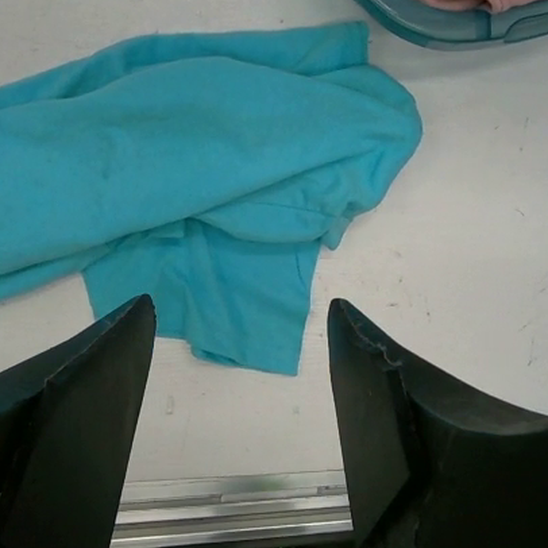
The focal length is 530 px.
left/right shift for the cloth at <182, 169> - left: 4.3 cm
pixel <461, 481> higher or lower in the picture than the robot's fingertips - lower
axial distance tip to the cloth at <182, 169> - 16.1 cm
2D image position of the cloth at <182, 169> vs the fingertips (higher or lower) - higher
